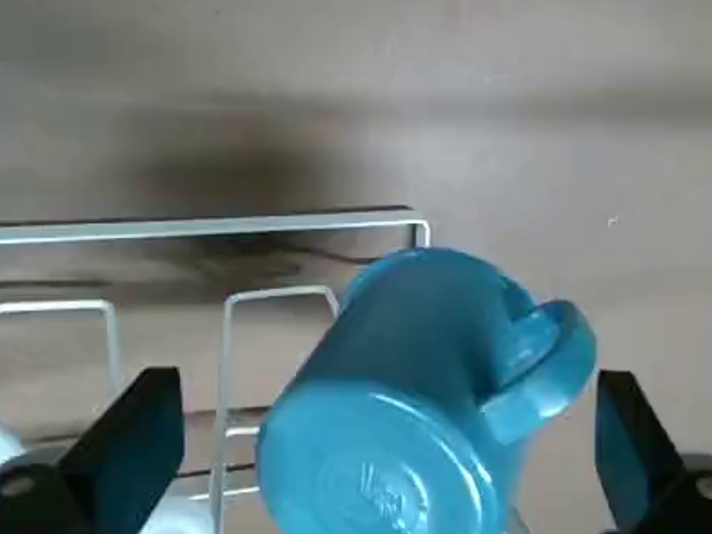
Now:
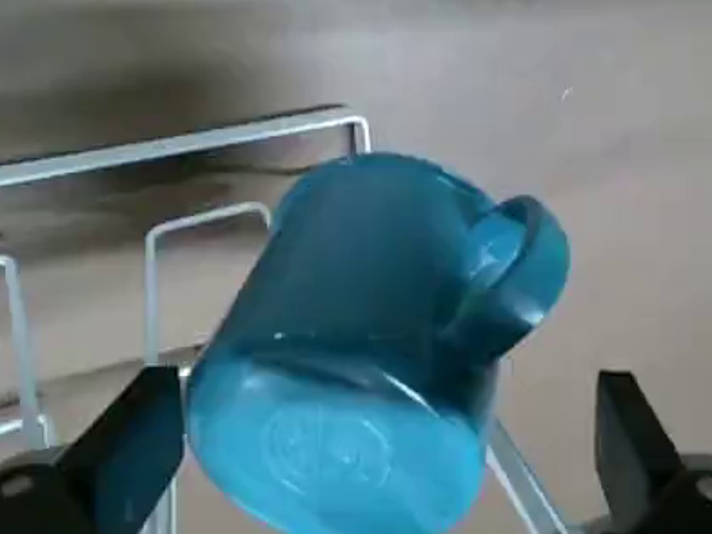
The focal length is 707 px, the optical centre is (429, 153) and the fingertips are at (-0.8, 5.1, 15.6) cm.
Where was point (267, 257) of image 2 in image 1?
[333, 330]
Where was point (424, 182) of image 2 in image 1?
[477, 278]
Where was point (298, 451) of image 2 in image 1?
[349, 495]
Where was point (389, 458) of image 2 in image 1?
[425, 507]
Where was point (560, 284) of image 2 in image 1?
[586, 378]
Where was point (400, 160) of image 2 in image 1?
[457, 257]
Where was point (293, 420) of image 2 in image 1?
[346, 467]
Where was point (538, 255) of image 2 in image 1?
[569, 351]
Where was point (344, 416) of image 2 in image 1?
[390, 468]
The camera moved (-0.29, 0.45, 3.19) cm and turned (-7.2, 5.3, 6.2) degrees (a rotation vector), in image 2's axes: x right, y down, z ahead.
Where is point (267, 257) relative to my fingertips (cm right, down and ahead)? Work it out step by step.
Match in image 1: (333, 330)
Lens distortion: small
Corrected for the turn = (333, 330) rotated by (7.2, -5.3, -6.2) degrees = (283, 253)
Parallax in x = 283 - 267 = 16 px
Pixels from centre = 283 - 429 = -146 px
Depth = (focal length * move right - pixels from centre * move ahead) / parallax = (707 * (-0.29) - (-146) * 3.19) / 16 = (-205.03 - (-465.74)) / 16 = 260.71 / 16 = 16.3 cm
Right of the camera = (x - centre x) * depth / focal length = (267 - 429) * 16.3 / 707 = -3.7 cm
Down from the camera = (y - centre y) * depth / focal length = (257 - 153) * 16.3 / 707 = 2.4 cm
Offset = (right, down, depth) - fingertips = (-3.7, 2.4, 16.3) - (-0.8, 5.1, 15.6) = (-2.9, -2.7, 0.7) cm
Between the fingers? no
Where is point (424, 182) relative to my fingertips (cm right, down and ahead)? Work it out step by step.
Match in image 1: (477, 278)
Lens distortion: small, but the parallax is too slight for a reliable depth
Estimated depth ≈ 17.6 cm
Right of the camera = (x - centre x) * depth / focal length = (424 - 429) * 17.6 / 707 = -0.1 cm
Down from the camera = (y - centre y) * depth / focal length = (182 - 153) * 17.6 / 707 = 0.7 cm
Offset = (right, down, depth) - fingertips = (-0.1, 0.7, 17.6) - (-0.8, 5.1, 15.6) = (0.7, -4.4, 2.0) cm
Between the fingers? no
